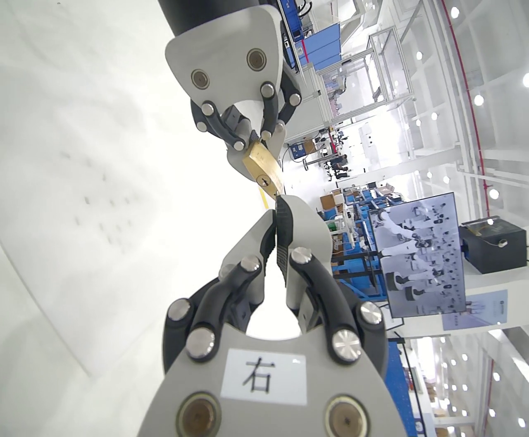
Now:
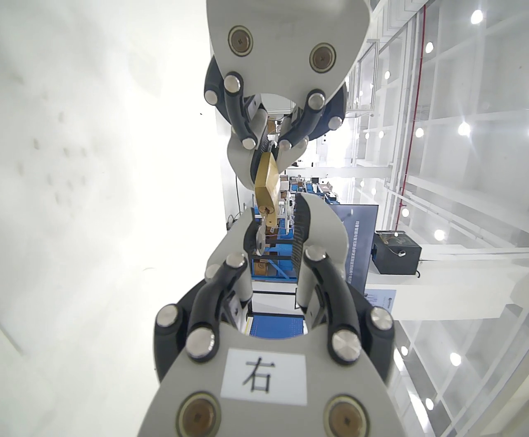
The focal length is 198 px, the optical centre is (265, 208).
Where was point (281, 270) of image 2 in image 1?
[357, 289]
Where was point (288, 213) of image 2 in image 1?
[349, 226]
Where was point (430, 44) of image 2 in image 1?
[454, 8]
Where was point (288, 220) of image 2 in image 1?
[351, 233]
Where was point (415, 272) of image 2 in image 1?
[526, 262]
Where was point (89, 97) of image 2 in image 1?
[124, 157]
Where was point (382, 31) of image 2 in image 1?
[398, 17]
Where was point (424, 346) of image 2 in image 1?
out of view
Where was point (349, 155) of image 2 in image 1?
[403, 149]
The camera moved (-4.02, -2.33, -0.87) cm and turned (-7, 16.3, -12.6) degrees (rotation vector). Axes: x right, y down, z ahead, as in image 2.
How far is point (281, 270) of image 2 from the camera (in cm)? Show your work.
Same point in image 1: (357, 289)
Lens distortion: small
Corrected for the turn = (357, 289) rotated by (7, -16.3, 12.6) degrees = (278, 268)
Shift in x = 278 - 281 = -3 px, too small to triangulate
Depth by eye ≈ 292.5 cm
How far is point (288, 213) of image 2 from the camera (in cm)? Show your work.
Same point in image 1: (349, 226)
Lens distortion: small
Corrected for the turn = (349, 226) rotated by (7, -16.3, 12.6) degrees = (285, 212)
Shift in x = 285 - 288 = -3 px, too small to triangulate
Depth by eye ≈ 305.9 cm
